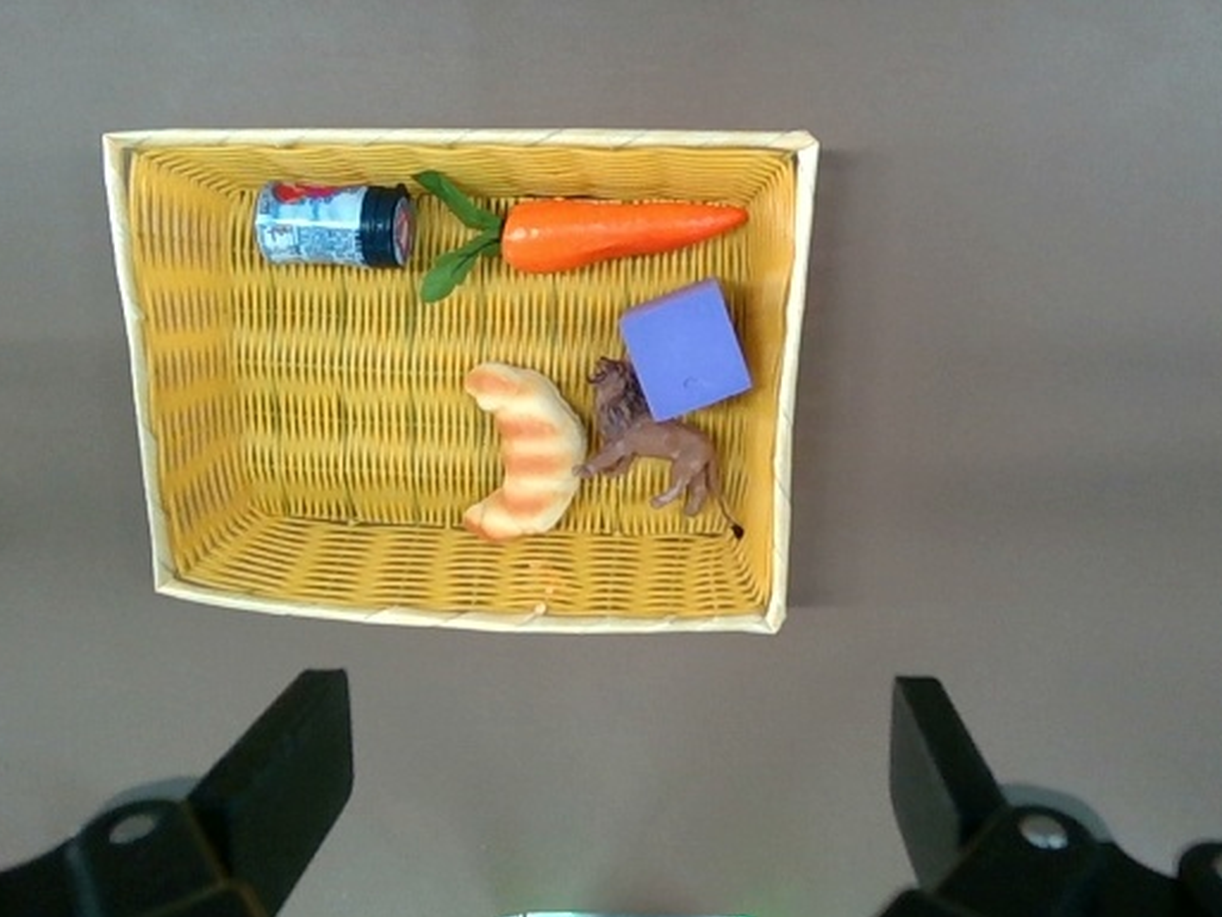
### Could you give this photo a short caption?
Assorted items in a yellow basket

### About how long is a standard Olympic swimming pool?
A standard Olympic swimming pool is 50 metres long.

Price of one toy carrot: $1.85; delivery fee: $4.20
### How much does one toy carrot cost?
One toy carrot costs $1.85.

### Judging by the image, how wide do you think the yellow basket at x=460, y=144 is? In inches, please. No need to be exact. Write numbers in words.
Fifteen inches.

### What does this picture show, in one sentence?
It shows a top-down view of a yellow woven basket holding a carrot, a small container, a purple block, a croissant-shaped item and a lion figure, with dark gripper fingers below it.

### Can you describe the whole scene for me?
A yellow woven basket with a pale rim sits on a plain greyish-brown surface, seen from above. Inside are a carrot with green leaves, a small container with a dark lid, a purple block, a croissant-shaped item and a brown lion figure. Two dark gripper fingers reach in from the bottom of the view.

